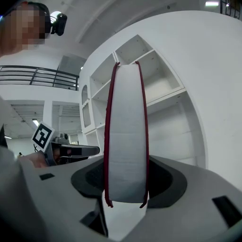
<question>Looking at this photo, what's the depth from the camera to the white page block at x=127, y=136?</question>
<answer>8.4 cm.</answer>
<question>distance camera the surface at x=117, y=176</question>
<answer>7.5 cm.</answer>
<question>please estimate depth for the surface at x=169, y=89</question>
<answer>46.7 cm.</answer>
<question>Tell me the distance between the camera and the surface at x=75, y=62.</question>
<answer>254.4 cm.</answer>
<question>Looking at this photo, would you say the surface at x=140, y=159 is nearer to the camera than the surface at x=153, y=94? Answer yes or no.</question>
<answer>Yes.</answer>
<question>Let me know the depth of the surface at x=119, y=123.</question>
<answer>8.9 cm.</answer>
